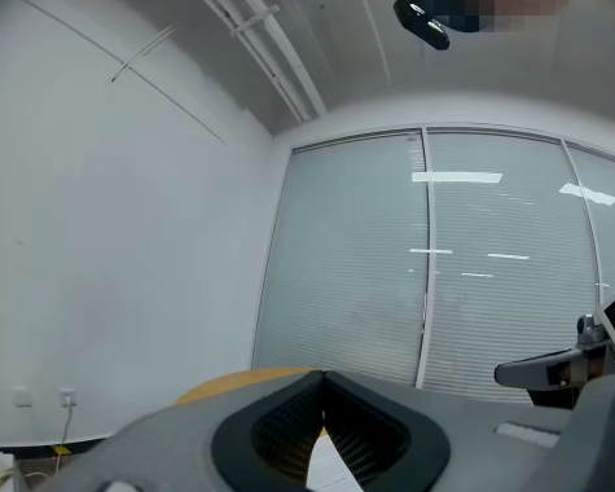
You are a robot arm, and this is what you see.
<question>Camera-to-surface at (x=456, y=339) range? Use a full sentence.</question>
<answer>Looking through the camera, the surface at (x=456, y=339) is about 74.9 cm away.</answer>
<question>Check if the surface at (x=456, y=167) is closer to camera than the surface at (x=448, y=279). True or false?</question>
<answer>False.</answer>
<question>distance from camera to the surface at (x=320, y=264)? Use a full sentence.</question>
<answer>Measured from the camera, the surface at (x=320, y=264) is 125.9 cm away.</answer>
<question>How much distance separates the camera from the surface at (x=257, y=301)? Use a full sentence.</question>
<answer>The surface at (x=257, y=301) has a depth from the camera of 135.4 cm.</answer>
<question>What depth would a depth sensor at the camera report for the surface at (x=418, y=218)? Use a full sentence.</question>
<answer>Seen from the camera, the surface at (x=418, y=218) lies at a depth of 107.2 cm.</answer>
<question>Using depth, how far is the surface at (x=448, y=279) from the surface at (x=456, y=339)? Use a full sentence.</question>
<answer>The distance from the surface at (x=448, y=279) to the surface at (x=456, y=339) is 32.2 cm.</answer>
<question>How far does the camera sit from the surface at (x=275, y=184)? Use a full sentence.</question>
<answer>The surface at (x=275, y=184) lies at roughly 170.1 cm from the camera.</answer>
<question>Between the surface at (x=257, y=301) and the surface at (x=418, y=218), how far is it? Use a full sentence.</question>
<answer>The surface at (x=418, y=218) and the surface at (x=257, y=301) sit about 121.2 cm from each other.</answer>
